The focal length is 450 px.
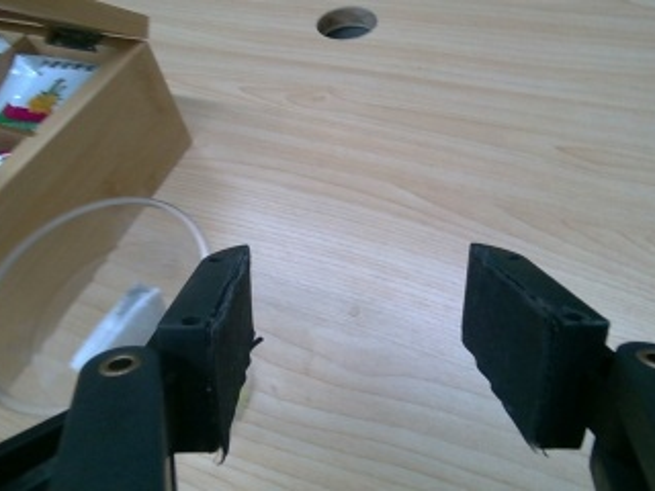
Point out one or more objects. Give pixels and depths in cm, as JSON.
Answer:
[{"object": "cup", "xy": [80, 307], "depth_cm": 23.4}, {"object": "tea bag", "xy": [119, 320], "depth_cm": 16.3}]

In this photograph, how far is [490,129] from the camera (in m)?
0.281

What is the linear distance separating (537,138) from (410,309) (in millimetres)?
143

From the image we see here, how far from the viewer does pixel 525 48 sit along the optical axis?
32.6 centimetres

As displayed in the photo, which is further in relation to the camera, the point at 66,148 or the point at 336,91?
the point at 336,91

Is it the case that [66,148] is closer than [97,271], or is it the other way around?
[66,148]

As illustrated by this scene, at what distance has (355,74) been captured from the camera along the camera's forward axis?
12.84 inches

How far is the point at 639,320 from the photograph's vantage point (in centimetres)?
20.5

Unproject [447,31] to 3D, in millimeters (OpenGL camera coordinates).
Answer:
(93, 167, -347)

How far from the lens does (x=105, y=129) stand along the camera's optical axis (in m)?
0.228

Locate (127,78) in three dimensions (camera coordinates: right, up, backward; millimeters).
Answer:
(-106, 89, -234)

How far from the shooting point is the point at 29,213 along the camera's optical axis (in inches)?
7.85

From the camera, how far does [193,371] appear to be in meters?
0.070

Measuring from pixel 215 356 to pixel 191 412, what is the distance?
0.010 meters

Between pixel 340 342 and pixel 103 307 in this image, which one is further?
pixel 103 307

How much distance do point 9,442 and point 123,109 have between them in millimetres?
213

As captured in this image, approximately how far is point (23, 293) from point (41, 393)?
0.160 ft

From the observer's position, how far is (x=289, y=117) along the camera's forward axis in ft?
1.000
